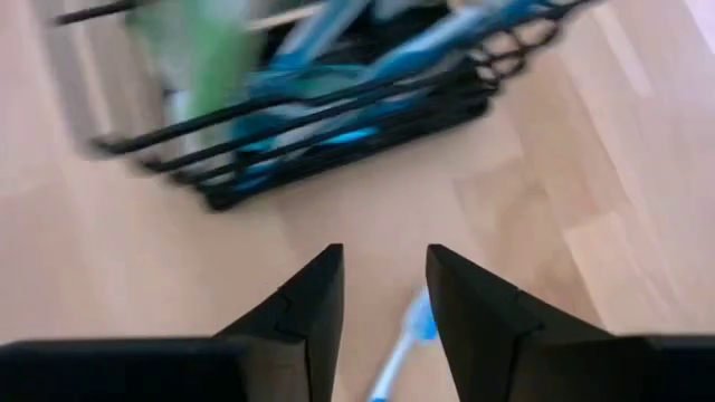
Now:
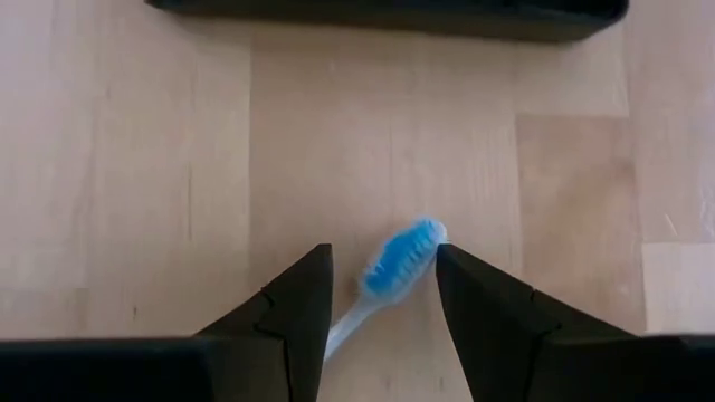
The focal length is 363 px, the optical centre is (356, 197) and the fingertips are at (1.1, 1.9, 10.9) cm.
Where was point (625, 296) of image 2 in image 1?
[563, 270]
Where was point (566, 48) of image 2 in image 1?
[470, 125]
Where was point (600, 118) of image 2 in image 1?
[508, 162]
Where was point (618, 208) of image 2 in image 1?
[537, 214]
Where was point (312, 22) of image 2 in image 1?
[310, 176]
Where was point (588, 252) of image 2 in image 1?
[529, 251]
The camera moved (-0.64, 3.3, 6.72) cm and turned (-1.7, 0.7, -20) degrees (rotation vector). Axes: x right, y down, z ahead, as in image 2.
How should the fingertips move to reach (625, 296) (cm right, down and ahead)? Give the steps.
Same point in image 1: (563, 270)
Lens distortion: small
Without the rotation = (563, 270) rotated by (1.7, -0.7, 20) degrees = (521, 323)
Disparity in x = 521 - 625 = -104 px
Pixels from centre = 521 - 356 = 165 px
Depth = (focal length × move right - pixels from centre × move ahead) / disparity = (363 × (-0.64) - 165 × 6.72) / (-104) = (-232.32 - 1108.8) / (-104) = -1341.12 / (-104) = 12.9 cm
Right of the camera ≈ 9.7 cm
Down from the camera ≈ 3.6 cm
From the fingertips = (right, down, depth) - fingertips = (9.7, 3.6, 12.9) - (1.1, 1.9, 10.9) = (8.6, 1.7, 2.0) cm
Between the fingers? no
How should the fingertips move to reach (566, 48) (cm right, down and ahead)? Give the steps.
Same point in image 1: (470, 125)
Lens distortion: small
Without the rotation = (470, 125) rotated by (1.7, -0.7, 20) degrees = (485, 157)
Disparity in y = 157 - 48 = 109 px
Pixels from centre = 157 - 197 = -40 px
Depth = (focal length × move down - pixels from centre × move ahead) / disparity = (363 × 3.3 - (-40) × 6.72) / 109 = (1197.9 - (-268.8)) / 109 = 1466.7 / 109 = 13.5 cm
Right of the camera = (x - centre x) × depth / focal length = (566 - 356) × 13.5 / 363 = 7.8 cm
Down from the camera = (y - centre y) × depth / focal length = (48 - 197) × 13.5 / 363 = -5.5 cm
From the fingertips = (right, down, depth) - fingertips = (7.8, -5.5, 13.5) - (1.1, 1.9, 10.9) = (6.7, -7.4, 2.6) cm
Between the fingers? no
